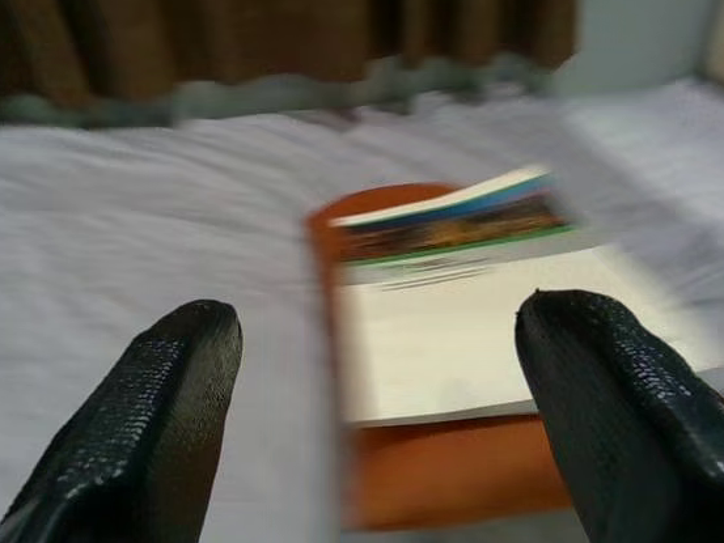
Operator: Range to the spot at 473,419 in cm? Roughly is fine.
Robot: approx. 30 centimeters
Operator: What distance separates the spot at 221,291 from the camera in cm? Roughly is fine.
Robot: approx. 62 centimeters
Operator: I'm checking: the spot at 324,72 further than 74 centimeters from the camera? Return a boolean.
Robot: true
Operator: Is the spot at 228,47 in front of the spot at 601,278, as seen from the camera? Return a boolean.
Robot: false
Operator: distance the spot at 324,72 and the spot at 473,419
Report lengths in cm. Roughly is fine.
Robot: approx. 80 centimeters
